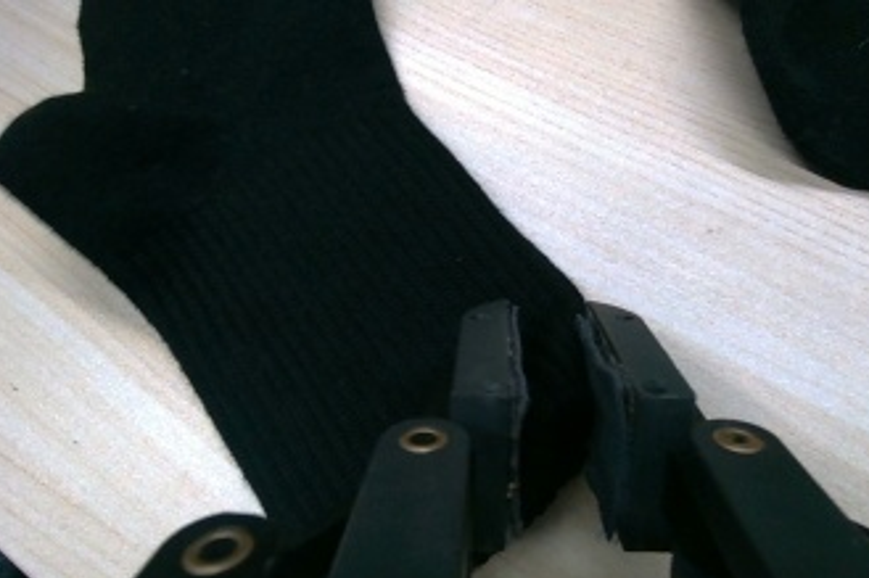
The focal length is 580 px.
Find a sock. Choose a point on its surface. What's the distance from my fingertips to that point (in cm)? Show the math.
Where the fingertips would meet: pixel (541, 349), depth ≈ 11.2 cm
Sock: pixel (239, 172), depth ≈ 12.5 cm
Ahead = object depth - fingertip depth = 12.5 - 11.2 = 1.3 cm
Right of the fingertips ≈ -6.5 cm
Down from the fingertips ≈ -3.8 cm
Distance = √(ahead² + right² + down²) = √(1.3² + (-6.5)² + (-3.8)²) = 7.6 cm
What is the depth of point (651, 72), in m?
0.136
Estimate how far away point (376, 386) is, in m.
0.098
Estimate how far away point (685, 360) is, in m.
0.114
